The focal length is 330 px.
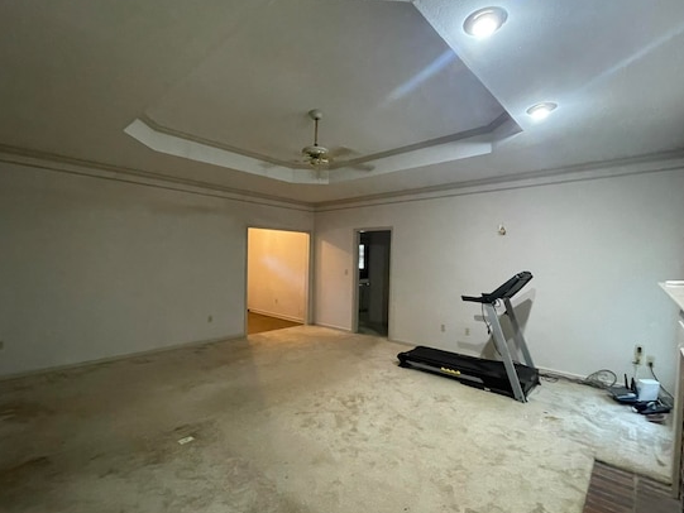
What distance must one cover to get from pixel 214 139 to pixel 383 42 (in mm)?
2449

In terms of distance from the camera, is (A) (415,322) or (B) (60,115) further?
(A) (415,322)

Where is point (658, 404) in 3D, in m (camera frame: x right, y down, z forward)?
(2.95, 1.40, 3.08)

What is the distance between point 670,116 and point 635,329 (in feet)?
7.11

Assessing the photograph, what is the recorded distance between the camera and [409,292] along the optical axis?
17.6 feet

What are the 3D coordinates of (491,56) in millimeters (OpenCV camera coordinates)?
(793, -1060, 1824)

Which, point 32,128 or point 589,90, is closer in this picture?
point 589,90

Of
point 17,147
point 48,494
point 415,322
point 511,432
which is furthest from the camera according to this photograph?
point 415,322

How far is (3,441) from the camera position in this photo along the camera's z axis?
2377 mm

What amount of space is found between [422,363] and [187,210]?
4004 millimetres

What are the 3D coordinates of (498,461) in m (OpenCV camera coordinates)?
(1.09, 1.44, 2.28)

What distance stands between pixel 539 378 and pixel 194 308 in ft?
15.7

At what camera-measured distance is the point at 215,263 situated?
5.35 metres

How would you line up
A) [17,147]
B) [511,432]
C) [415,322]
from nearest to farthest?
[511,432]
[17,147]
[415,322]

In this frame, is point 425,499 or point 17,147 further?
point 17,147

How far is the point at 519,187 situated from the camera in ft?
14.2

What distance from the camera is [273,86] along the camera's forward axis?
2569 millimetres

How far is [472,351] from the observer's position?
15.2 ft

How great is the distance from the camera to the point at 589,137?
3.02 m

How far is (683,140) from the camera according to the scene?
10.0 feet

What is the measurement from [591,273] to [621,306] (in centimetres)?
44

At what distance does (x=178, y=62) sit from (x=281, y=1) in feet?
2.31

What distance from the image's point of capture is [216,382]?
143 inches
